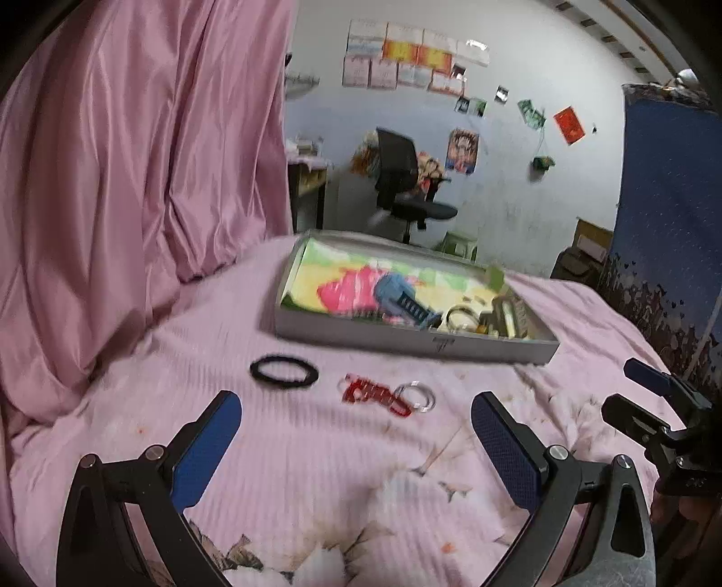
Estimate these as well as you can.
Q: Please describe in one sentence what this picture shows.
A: The picture shows a room in which several small accessories and a container of assorted items rest on a pink floral cloth, with dark gripper fingers in the foreground and furniture and a decorated wall behind.
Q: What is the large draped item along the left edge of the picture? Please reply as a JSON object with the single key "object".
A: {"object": "pink curtain"}
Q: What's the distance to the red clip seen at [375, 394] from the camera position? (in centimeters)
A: 20.5
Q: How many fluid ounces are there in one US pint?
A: One US pint contains 16 US fluid ounces.
